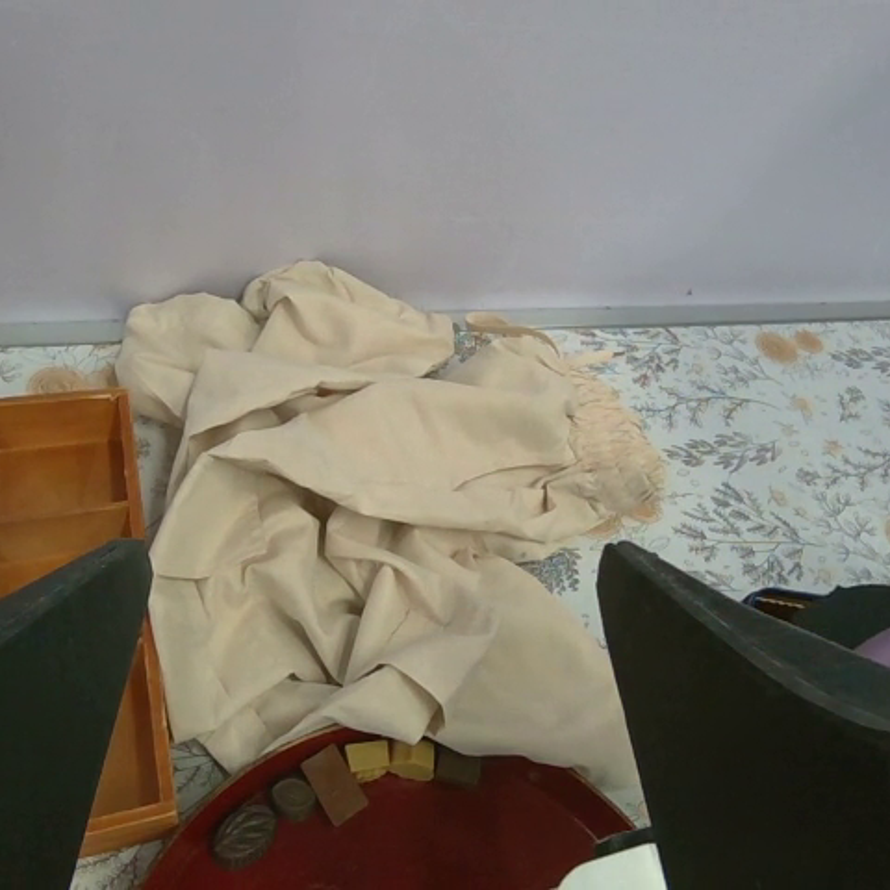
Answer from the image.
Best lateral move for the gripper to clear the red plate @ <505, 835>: left.
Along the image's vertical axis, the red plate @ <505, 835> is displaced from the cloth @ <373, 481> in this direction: down.
